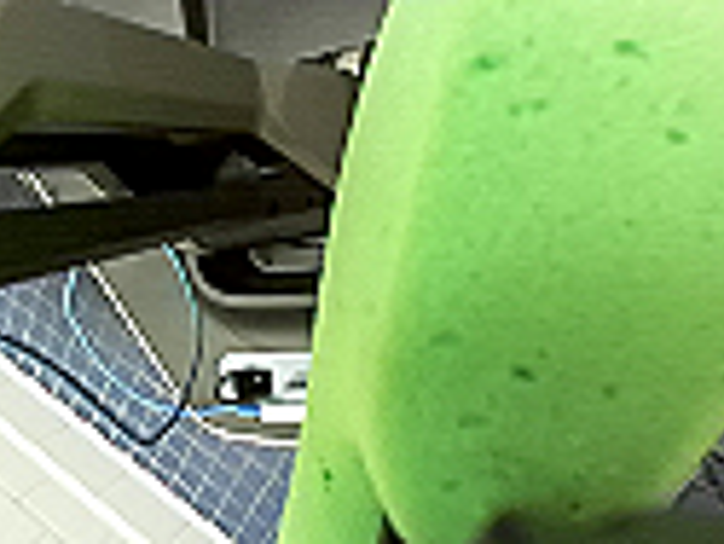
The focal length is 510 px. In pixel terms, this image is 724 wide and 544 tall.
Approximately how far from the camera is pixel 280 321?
42.9cm

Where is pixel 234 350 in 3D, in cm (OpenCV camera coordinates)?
(-11.4, 7.0, 45.0)

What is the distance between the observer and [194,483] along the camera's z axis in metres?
0.931

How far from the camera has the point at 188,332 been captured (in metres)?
0.460

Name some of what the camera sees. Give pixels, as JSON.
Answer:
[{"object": "sponge", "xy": [576, 263]}]

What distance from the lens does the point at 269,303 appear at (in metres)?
0.402

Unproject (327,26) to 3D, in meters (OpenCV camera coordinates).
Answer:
(-0.028, -0.201, 0.413)

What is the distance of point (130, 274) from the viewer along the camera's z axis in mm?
474

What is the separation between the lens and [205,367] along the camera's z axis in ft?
1.515

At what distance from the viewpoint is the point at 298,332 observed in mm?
426

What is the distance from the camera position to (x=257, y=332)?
43.7 centimetres
